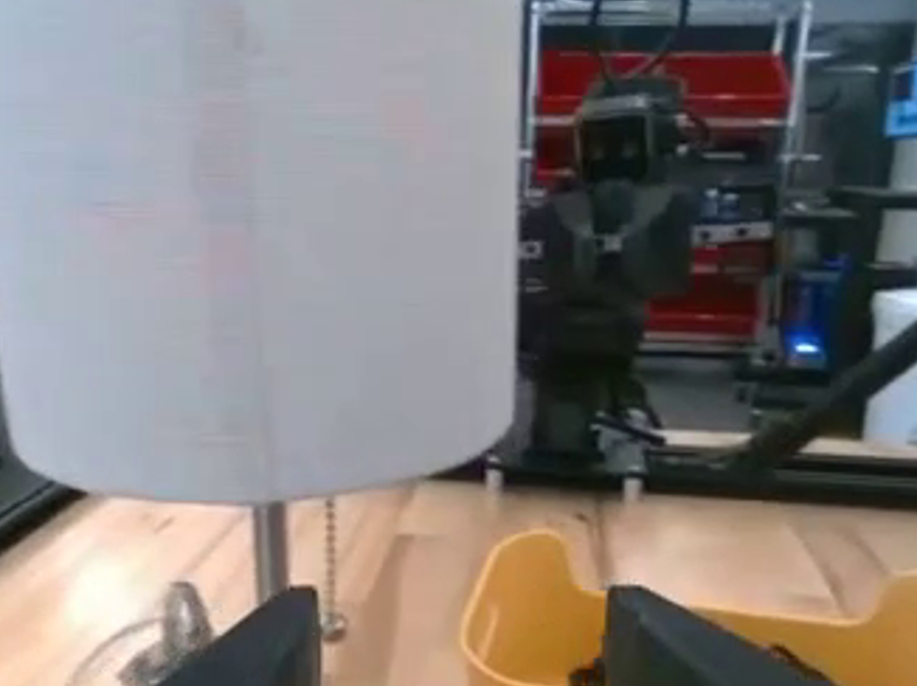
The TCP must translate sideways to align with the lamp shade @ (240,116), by 4.3 centimeters left.
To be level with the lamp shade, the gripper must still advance 11.7 centimeters.
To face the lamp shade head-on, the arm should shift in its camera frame up.
